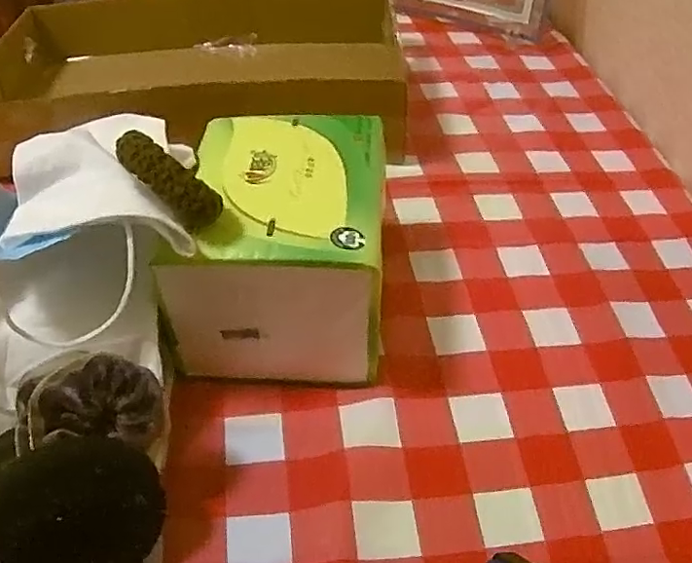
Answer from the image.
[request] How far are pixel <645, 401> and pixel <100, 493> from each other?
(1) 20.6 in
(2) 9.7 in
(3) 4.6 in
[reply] 2
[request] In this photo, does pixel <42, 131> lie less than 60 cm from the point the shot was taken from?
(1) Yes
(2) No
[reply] 1
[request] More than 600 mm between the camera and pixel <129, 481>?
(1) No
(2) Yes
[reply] 1
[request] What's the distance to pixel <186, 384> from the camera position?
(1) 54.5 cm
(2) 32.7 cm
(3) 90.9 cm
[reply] 2
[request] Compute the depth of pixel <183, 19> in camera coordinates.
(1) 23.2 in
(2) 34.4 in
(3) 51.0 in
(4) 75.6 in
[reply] 1
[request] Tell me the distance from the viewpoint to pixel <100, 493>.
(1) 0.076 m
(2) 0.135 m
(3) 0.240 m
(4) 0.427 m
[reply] 3
